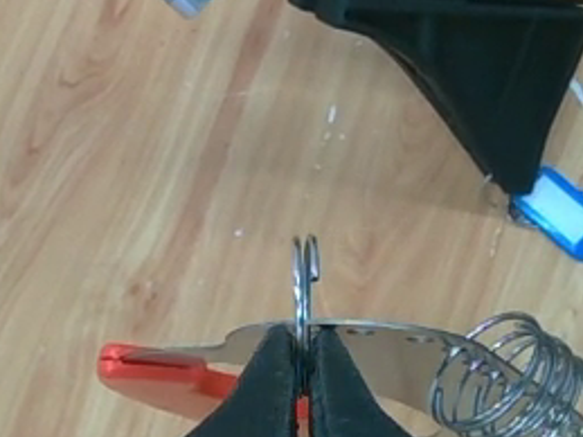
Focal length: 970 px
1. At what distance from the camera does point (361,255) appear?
approximately 42.7 cm
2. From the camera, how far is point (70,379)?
approximately 46.4 cm
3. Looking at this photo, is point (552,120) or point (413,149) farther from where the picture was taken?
point (413,149)
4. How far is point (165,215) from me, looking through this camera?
approximately 47.5 cm
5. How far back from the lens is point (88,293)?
approximately 47.6 cm
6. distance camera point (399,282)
approximately 41.6 cm
